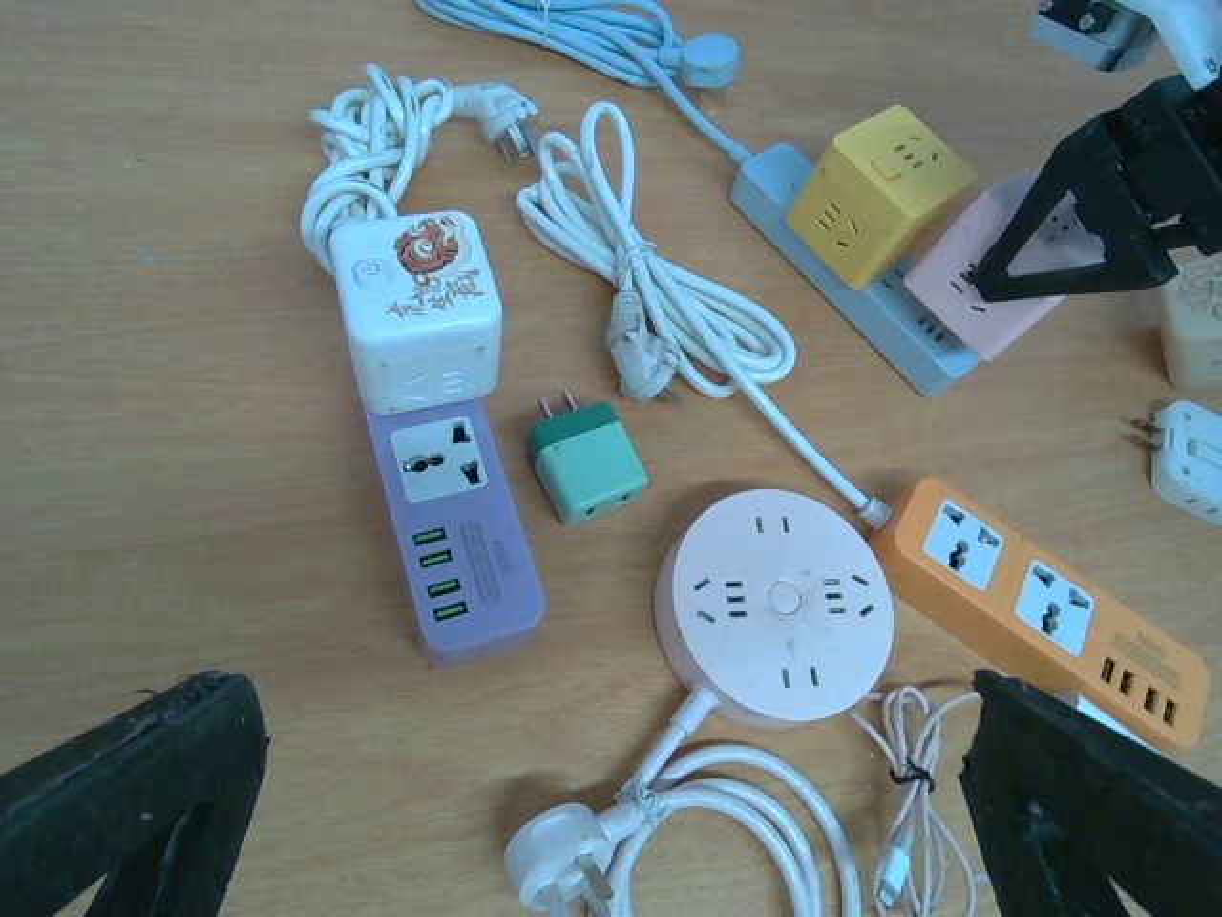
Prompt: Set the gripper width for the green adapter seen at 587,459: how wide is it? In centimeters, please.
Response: around 4.4 centimeters

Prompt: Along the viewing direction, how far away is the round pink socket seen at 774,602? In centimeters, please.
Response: around 31.6 centimeters

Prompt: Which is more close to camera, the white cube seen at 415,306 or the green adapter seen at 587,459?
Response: the white cube

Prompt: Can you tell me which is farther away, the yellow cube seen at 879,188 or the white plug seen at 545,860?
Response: the yellow cube

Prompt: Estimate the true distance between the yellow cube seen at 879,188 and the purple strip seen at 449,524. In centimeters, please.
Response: around 25.7 centimeters

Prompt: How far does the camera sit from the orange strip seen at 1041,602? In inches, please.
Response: around 13.4 inches

